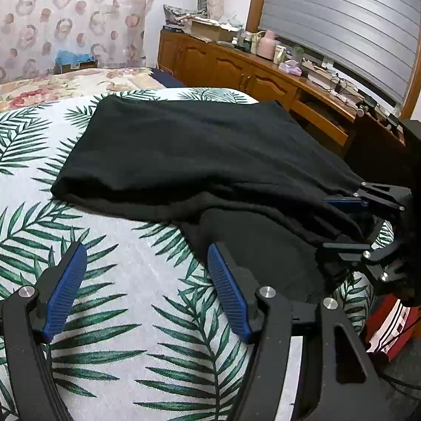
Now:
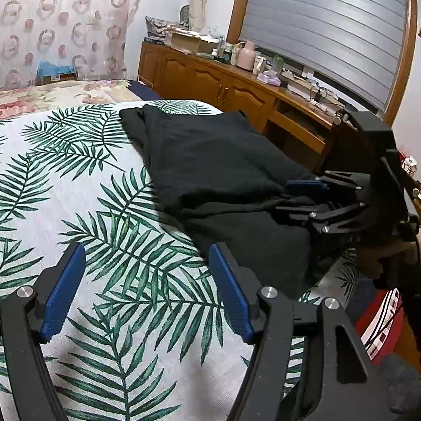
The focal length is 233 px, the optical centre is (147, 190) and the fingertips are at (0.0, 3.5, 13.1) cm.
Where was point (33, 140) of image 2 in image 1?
[80, 124]
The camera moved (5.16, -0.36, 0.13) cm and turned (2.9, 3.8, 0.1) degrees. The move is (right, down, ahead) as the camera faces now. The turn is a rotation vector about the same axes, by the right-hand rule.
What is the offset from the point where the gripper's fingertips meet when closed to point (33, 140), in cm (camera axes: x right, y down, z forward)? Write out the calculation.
Match in image 1: (80, 124)
Lens distortion: too large to triangulate
Depth by eye ≈ 30.0 cm
Right of the camera ≈ -16.4 cm
Down from the camera ≈ -7.2 cm
From the fingertips = (right, down, depth) − fingertips = (-16.4, -7.2, 30.0) − (0.0, 3.5, 13.1) = (-16.4, -10.7, 16.9) cm
Between the fingers? no
